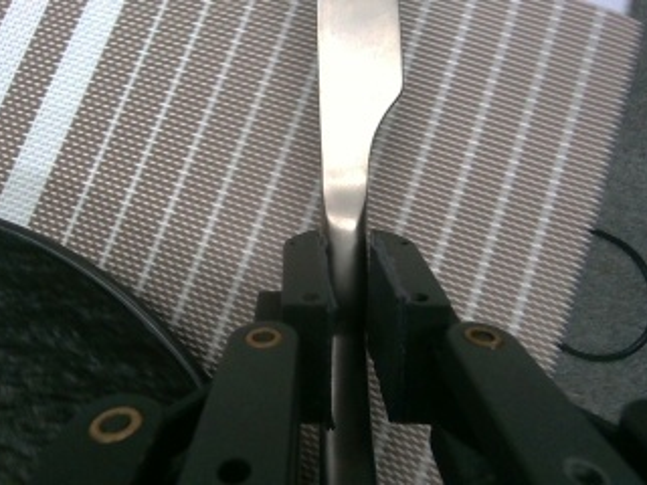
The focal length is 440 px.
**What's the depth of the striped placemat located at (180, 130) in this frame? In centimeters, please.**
12.9 centimeters

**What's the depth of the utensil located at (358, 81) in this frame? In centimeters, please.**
9.7 centimeters

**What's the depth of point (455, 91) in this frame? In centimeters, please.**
13.3 centimeters

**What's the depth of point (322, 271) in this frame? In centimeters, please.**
8.5 centimeters

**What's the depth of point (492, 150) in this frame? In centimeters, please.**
13.1 centimeters

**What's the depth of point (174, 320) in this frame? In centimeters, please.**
12.1 centimeters

